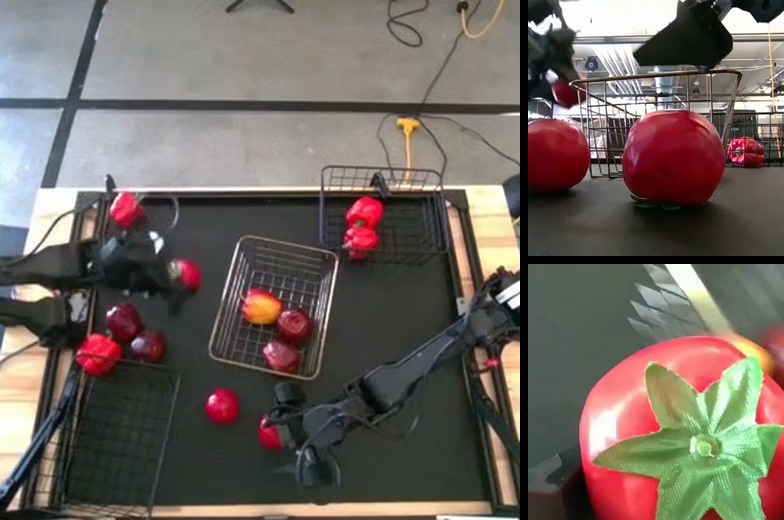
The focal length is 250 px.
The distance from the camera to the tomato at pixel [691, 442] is 6.4 centimeters.
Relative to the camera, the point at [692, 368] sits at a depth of 7.0 centimeters.
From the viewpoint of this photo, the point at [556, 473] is 6.4 centimeters away.
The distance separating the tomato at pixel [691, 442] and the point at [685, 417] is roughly 0.7 centimeters.
